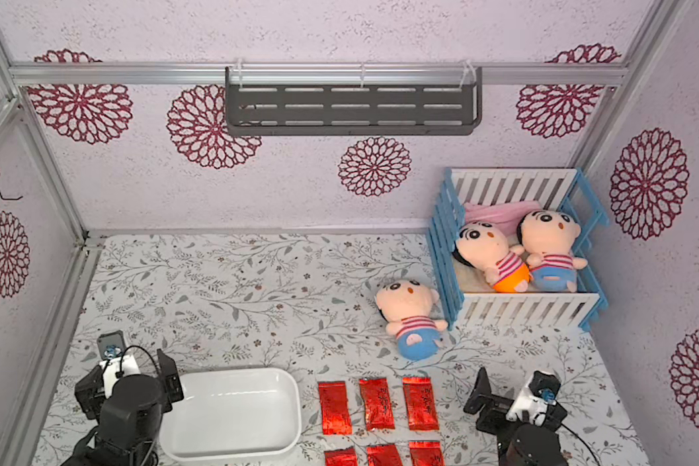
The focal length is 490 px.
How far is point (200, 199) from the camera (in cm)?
121.1
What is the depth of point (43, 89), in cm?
98.7
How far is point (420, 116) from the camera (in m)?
0.954
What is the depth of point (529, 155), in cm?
113.1
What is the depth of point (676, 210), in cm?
87.0
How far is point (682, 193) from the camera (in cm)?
85.2
